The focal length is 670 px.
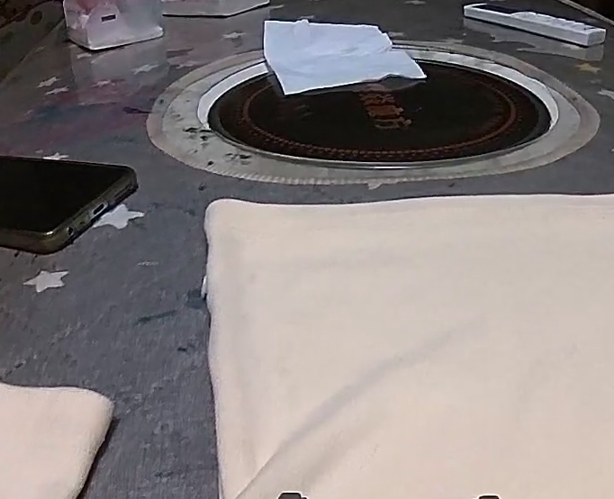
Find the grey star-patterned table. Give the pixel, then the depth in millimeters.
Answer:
[99, 327], 253 millimeters

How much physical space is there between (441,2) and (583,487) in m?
0.74

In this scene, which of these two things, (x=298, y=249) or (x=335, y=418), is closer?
(x=335, y=418)

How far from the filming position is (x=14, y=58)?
3.04 m

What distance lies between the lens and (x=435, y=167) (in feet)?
1.20

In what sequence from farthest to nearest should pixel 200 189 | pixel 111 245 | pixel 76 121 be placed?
pixel 76 121, pixel 200 189, pixel 111 245

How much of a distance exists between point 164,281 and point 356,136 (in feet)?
0.60

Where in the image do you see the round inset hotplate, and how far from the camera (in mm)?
[378,120], 439 mm

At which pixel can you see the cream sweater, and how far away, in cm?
(531,363), 20.9 cm

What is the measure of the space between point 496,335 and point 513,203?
3.96 inches

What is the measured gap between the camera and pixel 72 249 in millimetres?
308

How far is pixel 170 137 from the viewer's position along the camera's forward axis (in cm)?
42.3

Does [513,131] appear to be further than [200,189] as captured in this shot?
Yes

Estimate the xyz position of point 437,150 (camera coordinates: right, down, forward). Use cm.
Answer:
(7.6, -5.9, 38.9)

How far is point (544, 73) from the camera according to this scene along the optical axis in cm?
51.8

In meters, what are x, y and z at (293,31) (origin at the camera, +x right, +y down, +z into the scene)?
(-0.016, -0.201, 0.597)

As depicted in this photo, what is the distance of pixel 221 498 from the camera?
17.4cm

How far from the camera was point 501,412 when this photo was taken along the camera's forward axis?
0.19m

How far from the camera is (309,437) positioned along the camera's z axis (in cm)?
18.4

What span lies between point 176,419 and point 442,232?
0.450 ft
